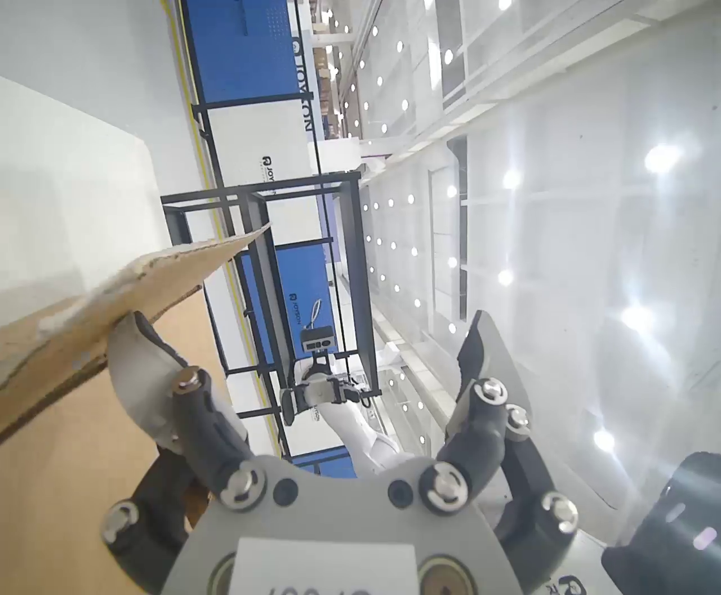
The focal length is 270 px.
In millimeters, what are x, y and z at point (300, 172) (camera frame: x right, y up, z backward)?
(-452, 1337, -2747)

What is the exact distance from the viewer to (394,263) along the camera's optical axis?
6.715 metres

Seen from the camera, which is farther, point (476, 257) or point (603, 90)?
point (476, 257)

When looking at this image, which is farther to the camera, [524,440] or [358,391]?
[358,391]

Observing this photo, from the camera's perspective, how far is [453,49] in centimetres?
398.8

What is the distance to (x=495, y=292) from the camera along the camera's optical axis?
486.2cm

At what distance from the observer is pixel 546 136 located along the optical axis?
379.2 cm

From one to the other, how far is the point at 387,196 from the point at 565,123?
11.299ft

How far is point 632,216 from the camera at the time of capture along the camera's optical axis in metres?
3.149

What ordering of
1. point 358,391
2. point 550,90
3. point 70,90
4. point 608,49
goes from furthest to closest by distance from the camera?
point 550,90
point 608,49
point 70,90
point 358,391

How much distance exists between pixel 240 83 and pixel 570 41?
12.987 feet

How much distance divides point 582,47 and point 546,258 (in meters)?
2.760

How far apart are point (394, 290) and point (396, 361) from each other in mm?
1828

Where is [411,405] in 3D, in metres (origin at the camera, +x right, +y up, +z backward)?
(1.445, -2.223, -5.796)

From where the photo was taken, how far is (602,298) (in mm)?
3638

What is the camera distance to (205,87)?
239.5 centimetres

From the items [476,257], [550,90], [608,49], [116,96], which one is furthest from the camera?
[476,257]

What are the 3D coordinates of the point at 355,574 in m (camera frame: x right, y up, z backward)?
(0.002, -0.046, -0.043)

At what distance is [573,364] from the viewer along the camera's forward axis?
13.486 feet

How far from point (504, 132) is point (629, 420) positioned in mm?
4669

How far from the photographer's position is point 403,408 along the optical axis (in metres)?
5.811

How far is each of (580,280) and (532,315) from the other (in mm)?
889

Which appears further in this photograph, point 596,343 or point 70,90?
point 596,343
